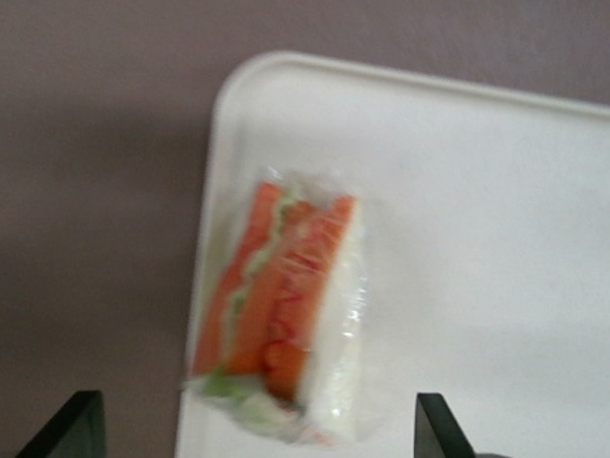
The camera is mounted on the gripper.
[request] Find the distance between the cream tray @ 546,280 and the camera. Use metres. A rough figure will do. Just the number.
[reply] 0.28
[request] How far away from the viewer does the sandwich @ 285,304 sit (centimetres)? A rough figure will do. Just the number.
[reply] 24
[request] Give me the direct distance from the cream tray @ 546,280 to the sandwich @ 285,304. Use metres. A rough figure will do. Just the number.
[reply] 0.14
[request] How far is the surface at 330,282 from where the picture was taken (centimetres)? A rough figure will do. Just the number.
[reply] 25
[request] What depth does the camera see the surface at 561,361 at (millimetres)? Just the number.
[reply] 288
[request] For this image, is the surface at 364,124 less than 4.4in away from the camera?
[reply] no
